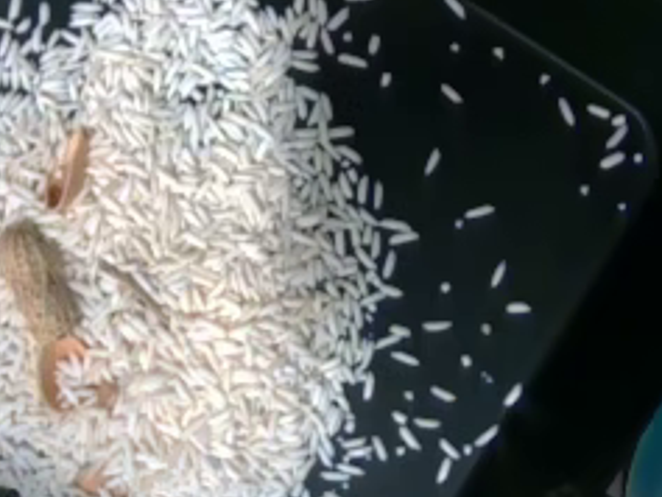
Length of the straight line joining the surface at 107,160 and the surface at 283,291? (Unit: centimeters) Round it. Approximately 5 centimeters.
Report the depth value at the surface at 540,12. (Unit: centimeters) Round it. Approximately 21 centimeters.
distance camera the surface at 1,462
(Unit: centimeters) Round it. Approximately 21 centimeters.
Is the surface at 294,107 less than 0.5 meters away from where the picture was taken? Yes.
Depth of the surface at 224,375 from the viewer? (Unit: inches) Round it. Approximately 8 inches.
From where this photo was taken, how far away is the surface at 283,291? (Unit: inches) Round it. Approximately 8 inches.
